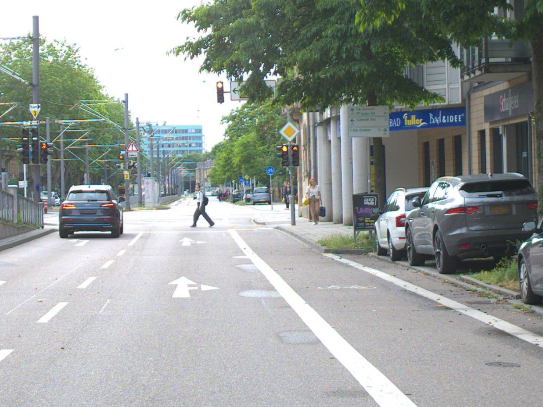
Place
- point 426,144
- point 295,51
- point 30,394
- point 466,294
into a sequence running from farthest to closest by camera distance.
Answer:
1. point 426,144
2. point 295,51
3. point 466,294
4. point 30,394

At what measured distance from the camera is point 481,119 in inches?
1903

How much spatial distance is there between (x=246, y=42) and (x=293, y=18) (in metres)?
1.38

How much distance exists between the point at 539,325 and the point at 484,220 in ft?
27.8

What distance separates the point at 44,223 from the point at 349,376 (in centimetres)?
3758

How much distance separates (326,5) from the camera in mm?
36172

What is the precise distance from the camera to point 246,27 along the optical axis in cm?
3516

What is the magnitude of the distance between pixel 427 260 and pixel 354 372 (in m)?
16.3

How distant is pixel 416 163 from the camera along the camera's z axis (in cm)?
5970

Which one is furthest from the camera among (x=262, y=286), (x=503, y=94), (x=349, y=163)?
(x=349, y=163)

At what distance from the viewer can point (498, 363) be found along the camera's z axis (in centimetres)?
1298

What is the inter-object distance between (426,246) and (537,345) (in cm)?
1386

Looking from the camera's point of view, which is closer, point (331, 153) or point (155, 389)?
point (155, 389)

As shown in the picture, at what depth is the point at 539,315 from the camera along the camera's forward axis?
59.4ft

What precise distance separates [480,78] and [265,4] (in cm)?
881

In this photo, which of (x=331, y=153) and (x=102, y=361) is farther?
(x=331, y=153)

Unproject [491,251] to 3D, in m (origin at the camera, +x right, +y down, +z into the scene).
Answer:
(3.64, 0.79, 25.09)

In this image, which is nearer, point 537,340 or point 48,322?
point 537,340

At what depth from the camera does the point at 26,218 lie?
44494 mm

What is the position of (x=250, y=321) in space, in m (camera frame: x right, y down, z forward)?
(-0.24, 1.34, 17.17)

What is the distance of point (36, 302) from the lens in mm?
19693

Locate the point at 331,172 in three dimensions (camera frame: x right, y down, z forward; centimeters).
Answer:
(237, -123, 5994)

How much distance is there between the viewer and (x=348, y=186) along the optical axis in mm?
55779
